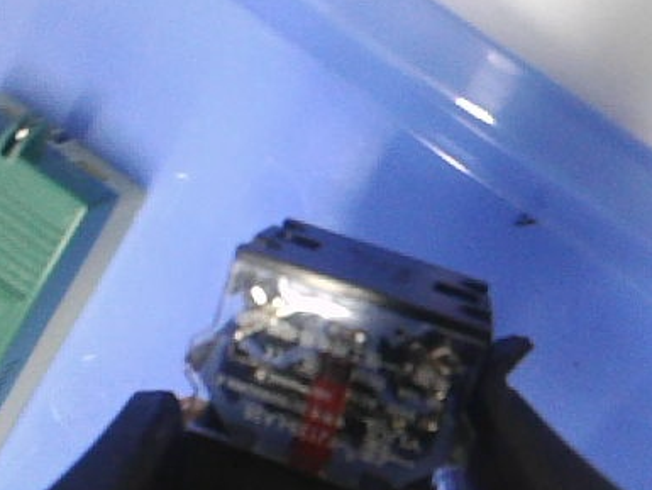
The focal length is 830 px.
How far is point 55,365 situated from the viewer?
218 mm

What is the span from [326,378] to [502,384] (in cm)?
2.4

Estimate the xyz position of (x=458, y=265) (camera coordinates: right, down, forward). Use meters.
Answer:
(0.030, 0.005, 0.188)

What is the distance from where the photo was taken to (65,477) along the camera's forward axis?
0.309 feet

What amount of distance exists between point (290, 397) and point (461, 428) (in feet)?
0.076

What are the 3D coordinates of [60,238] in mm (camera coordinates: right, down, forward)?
(-57, -1, 178)

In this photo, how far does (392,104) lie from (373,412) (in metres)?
0.088

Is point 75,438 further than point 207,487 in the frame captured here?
Yes

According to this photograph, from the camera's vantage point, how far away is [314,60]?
0.187 meters

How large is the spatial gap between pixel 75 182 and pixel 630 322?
124mm

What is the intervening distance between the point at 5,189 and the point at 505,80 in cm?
10.6

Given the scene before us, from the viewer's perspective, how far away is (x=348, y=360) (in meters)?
0.110

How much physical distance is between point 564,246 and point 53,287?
114 mm

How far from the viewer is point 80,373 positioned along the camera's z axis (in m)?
0.217

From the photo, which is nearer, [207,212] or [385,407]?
[385,407]

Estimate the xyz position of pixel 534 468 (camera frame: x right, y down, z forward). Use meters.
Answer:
(0.023, 0.024, 0.091)

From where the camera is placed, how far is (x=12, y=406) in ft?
0.698

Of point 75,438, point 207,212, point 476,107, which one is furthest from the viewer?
point 75,438

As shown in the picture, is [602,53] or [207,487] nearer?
[207,487]

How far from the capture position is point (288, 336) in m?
0.112

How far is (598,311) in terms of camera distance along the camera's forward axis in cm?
18.2

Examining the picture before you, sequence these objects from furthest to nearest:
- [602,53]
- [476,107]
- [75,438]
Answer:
[75,438] → [602,53] → [476,107]

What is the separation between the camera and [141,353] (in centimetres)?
21.2
